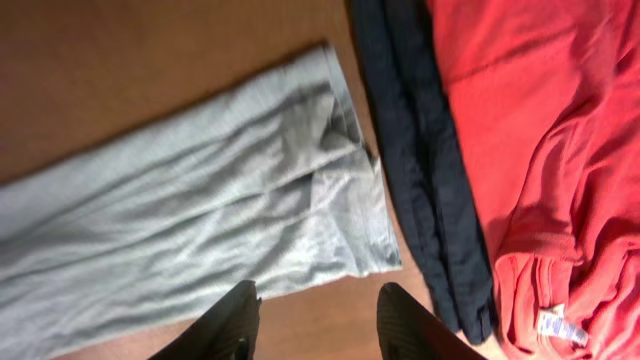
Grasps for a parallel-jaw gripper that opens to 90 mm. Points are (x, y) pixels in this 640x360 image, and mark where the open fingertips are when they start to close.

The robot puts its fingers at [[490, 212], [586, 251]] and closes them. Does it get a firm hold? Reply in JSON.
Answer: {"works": true}

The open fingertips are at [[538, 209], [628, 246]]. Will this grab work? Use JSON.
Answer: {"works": false, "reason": "slips"}

